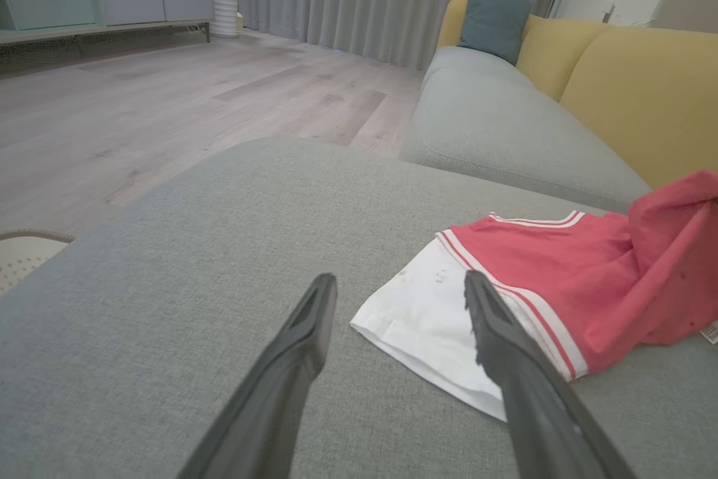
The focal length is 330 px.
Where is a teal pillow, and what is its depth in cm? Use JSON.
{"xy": [494, 20], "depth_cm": 228.8}
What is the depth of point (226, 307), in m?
0.210
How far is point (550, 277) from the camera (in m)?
0.269
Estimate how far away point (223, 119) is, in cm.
136.5
